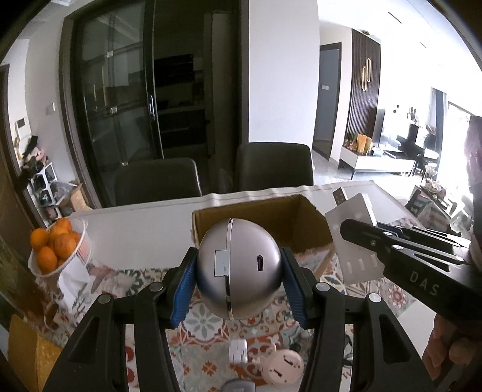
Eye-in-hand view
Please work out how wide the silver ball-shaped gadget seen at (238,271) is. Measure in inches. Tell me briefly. The silver ball-shaped gadget seen at (238,271) is roughly 2.0 inches across.
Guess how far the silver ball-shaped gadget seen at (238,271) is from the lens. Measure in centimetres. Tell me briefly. The silver ball-shaped gadget seen at (238,271) is at a depth of 9.3 centimetres.
